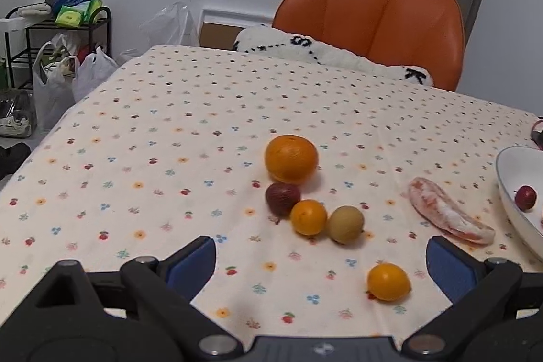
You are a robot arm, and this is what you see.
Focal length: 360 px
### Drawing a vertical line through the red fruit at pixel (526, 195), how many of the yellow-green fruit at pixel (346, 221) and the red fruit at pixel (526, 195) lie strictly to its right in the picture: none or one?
none

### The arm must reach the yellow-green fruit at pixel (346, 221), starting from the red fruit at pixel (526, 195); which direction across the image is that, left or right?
left

